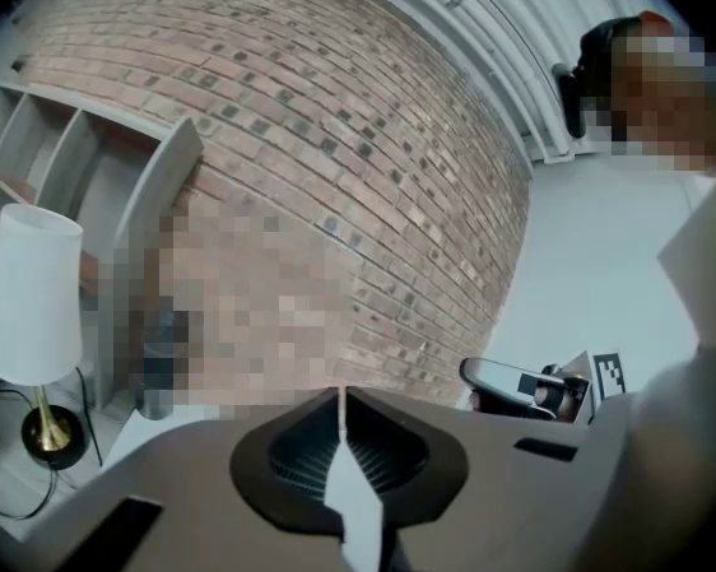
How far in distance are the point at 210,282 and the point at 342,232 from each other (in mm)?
332

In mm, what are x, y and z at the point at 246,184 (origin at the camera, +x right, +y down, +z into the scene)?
(-242, -230, 360)

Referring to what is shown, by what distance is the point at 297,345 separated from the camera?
1.536 ft

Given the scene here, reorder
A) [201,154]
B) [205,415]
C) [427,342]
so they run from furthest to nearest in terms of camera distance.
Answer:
[427,342]
[205,415]
[201,154]

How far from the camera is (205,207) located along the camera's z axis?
328 millimetres

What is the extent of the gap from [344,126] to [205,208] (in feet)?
1.33

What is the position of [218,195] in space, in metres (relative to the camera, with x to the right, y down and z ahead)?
(-0.297, -0.202, 0.337)

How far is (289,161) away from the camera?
1.293 feet

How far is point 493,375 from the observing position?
6.47 inches

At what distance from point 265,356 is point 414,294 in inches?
18.97

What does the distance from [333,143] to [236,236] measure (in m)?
0.33

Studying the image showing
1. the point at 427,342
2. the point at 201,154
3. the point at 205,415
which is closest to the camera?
the point at 201,154

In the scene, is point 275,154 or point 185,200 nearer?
point 185,200

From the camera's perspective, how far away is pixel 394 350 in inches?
24.57

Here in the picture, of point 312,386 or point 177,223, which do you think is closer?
point 177,223

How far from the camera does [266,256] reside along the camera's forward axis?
1.334ft

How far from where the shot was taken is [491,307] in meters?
0.89

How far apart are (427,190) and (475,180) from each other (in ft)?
1.07

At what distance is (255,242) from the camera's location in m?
0.39

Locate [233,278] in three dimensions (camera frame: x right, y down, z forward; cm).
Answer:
(-27.4, -2.0, 37.7)

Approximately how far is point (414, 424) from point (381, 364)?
0.59 metres

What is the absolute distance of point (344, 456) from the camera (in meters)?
0.46

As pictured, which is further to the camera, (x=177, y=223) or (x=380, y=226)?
(x=380, y=226)
